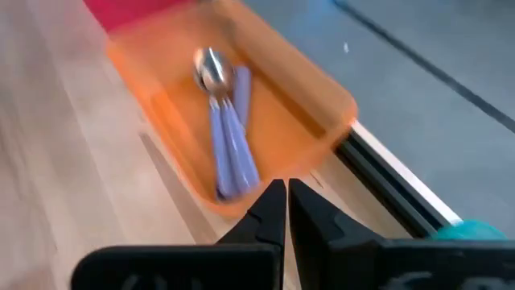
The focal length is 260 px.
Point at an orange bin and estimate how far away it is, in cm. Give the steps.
Position in the image: (302, 113)
Edge pixels: (159, 134), (294, 48)
Size in pixels = sqrt((294 - 159)**2 + (134 - 48)**2) = 160 px
True size ~ 14.5 cm
Depth = focal length * true size / size in pixels = 260 * 14.5 / 160 = 23.6 cm
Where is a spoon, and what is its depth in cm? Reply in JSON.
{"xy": [238, 174], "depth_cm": 21.1}
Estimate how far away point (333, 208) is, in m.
0.077
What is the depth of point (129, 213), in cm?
21.3
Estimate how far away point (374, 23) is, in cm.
148.0
